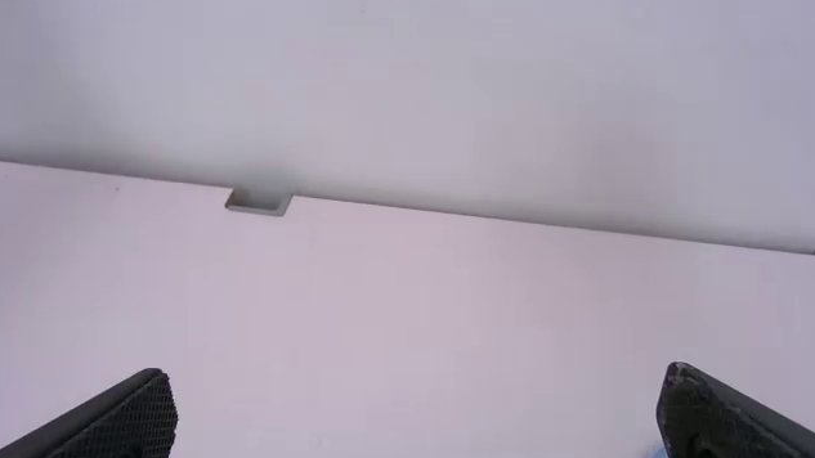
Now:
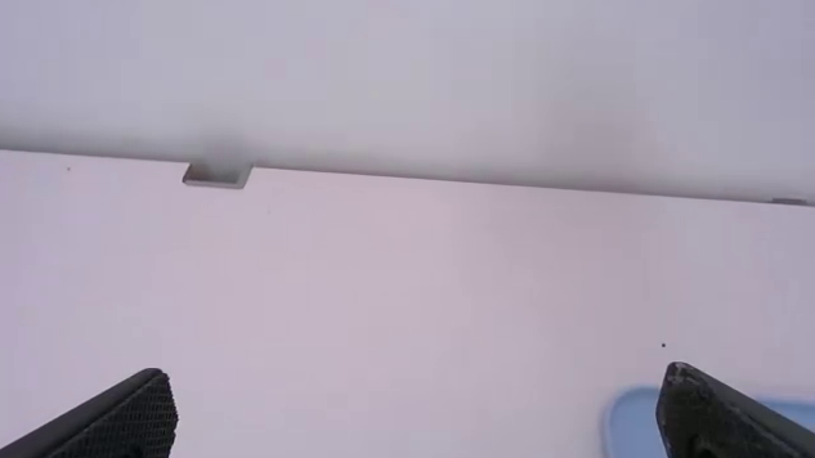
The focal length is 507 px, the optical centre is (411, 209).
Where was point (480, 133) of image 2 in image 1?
[519, 174]
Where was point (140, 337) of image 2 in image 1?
[179, 358]
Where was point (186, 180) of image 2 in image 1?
[228, 205]
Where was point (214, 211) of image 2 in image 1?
[254, 237]
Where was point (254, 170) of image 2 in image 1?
[294, 198]
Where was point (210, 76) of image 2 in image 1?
[260, 107]
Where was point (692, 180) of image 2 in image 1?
[729, 231]
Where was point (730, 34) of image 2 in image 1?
[776, 90]
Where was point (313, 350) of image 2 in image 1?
[347, 382]
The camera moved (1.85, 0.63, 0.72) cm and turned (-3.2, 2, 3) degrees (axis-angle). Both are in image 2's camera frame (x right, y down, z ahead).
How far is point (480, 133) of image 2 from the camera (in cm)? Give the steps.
Match in image 1: (519, 174)
Lens distortion: small
With the camera's turn undone = (519, 174) rotated by (3.2, -2, -3) degrees = (498, 141)
Disparity in x = 498 - 480 = 18 px
Pixels from centre = 498 - 411 = 87 px
Depth = (focal length * move right - pixels from centre * move ahead) / disparity = (507 * 1.85 - 87 * 0.72) / 18 = (937.95 - 62.64) / 18 = 875.31 / 18 = 48.6 cm
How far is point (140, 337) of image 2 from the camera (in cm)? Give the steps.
Match in image 1: (179, 358)
Lens distortion: small
With the camera's turn undone = (179, 358) rotated by (3.2, -2, -3) degrees = (168, 342)
Disparity in x = 168 - 140 = 28 px
Pixels from centre = 168 - 411 = -243 px
Depth = (focal length * move right - pixels from centre * move ahead) / disparity = (507 * 1.85 - (-243) * 0.72) / 28 = (937.95 - (-174.96)) / 28 = 1112.91 / 28 = 39.7 cm
